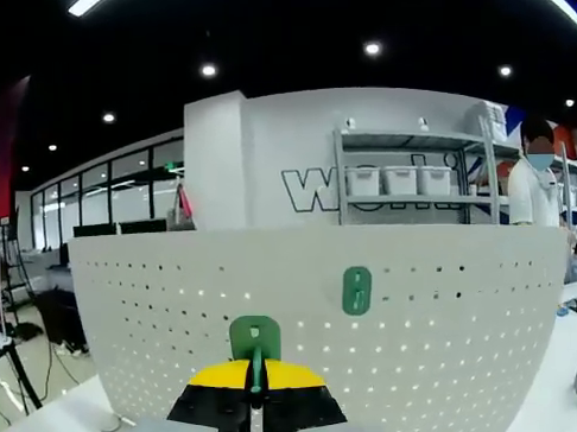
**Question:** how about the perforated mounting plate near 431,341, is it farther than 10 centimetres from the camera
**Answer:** Yes

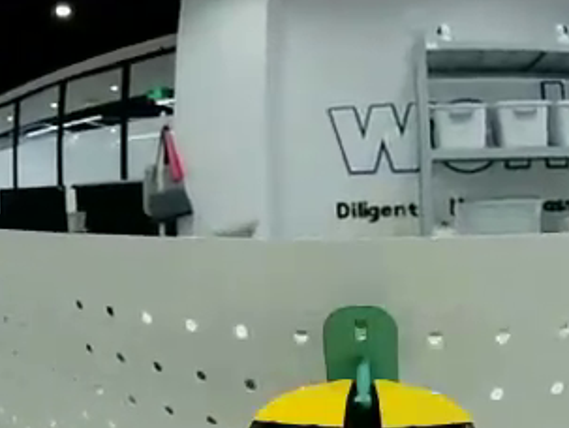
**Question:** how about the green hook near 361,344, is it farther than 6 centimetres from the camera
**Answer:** Yes

